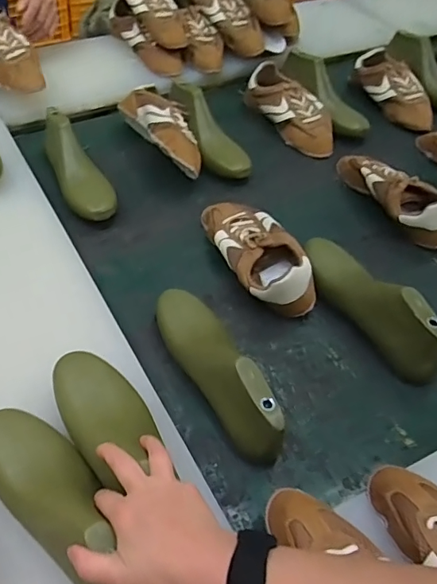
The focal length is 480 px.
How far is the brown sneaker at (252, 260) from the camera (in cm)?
72.0
